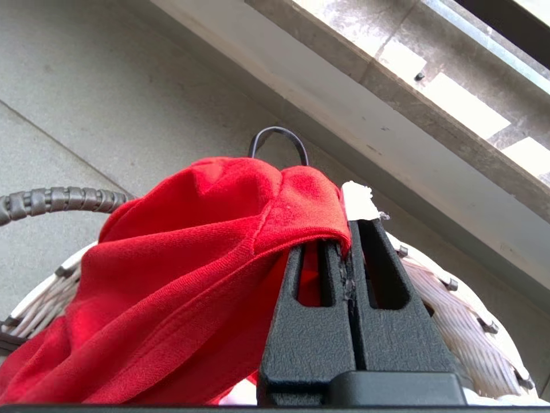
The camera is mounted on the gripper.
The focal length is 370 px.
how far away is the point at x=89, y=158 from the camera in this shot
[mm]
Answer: 592 millimeters
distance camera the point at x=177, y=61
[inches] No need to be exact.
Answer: 25 inches
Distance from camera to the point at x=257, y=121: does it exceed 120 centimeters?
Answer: no
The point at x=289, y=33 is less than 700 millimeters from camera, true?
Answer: yes
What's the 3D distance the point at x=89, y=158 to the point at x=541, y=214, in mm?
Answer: 611 millimeters
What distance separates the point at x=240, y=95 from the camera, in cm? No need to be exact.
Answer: 62 centimeters
